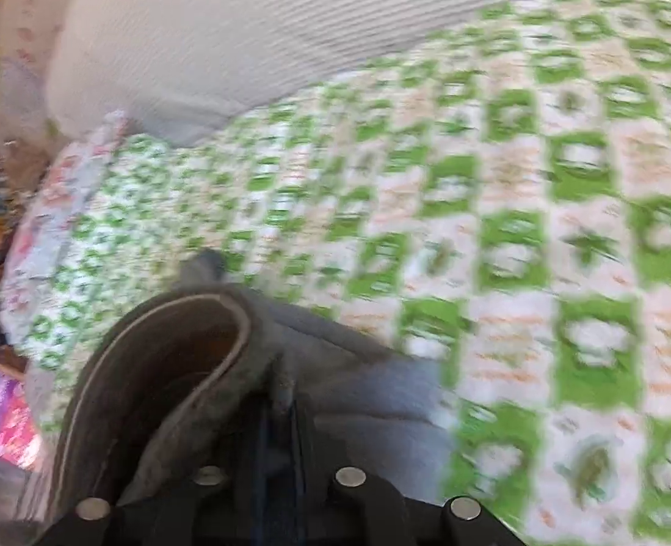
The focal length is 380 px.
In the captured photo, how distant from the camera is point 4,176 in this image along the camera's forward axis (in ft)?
4.14

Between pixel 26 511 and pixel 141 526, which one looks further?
pixel 26 511

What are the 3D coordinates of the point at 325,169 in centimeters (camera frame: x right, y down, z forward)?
(-0.7, -8.9, 31.8)

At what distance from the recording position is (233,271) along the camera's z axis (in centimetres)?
34.5

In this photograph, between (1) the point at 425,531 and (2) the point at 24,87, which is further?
(2) the point at 24,87

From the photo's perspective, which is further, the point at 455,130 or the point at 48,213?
the point at 48,213

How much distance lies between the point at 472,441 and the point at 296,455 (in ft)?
0.26

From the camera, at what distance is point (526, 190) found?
6.73 inches

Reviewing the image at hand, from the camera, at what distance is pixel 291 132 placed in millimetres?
392

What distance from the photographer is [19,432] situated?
1475mm

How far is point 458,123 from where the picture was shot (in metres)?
0.22

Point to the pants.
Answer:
(169, 365)

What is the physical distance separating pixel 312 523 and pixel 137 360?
0.334 feet

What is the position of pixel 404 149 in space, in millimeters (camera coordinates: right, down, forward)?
(49, -85, 249)

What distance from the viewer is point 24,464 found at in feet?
4.76

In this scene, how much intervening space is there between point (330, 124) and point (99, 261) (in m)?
0.46

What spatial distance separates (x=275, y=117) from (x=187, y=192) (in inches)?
6.58

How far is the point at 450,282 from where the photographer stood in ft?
0.58
